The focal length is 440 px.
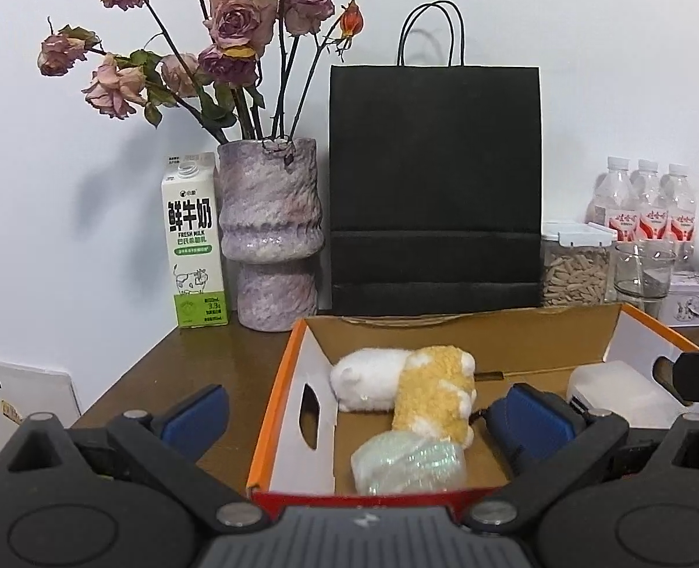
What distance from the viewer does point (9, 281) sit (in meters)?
0.71

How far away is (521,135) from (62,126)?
74.5 centimetres

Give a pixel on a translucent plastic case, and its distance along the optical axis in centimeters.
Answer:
(625, 394), 27.7 centimeters

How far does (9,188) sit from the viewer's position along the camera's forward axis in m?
0.66

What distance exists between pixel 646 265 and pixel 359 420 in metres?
0.45

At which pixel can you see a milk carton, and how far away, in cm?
[194,246], 55.1 cm

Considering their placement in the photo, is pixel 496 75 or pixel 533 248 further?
pixel 533 248

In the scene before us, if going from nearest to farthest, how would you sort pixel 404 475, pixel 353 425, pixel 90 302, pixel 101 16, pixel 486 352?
pixel 404 475
pixel 353 425
pixel 486 352
pixel 101 16
pixel 90 302

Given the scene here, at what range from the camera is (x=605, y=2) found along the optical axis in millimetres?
487

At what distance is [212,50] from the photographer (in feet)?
1.23

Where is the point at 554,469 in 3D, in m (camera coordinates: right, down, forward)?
(0.038, 0.035, 0.070)

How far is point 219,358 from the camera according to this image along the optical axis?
487 mm

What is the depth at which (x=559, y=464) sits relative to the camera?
7.2 cm

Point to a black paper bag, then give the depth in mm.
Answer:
(436,188), 494 mm

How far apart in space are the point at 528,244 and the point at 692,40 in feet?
1.70

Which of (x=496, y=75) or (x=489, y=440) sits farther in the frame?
(x=496, y=75)

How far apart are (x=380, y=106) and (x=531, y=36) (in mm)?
280

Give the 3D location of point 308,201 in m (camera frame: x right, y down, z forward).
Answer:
(-0.051, -0.101, 0.525)

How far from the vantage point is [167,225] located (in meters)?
0.54

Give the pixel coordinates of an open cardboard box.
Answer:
(290,391)

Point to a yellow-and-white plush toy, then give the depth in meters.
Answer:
[433, 391], 0.294 meters

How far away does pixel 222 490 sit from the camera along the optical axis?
0.219 ft
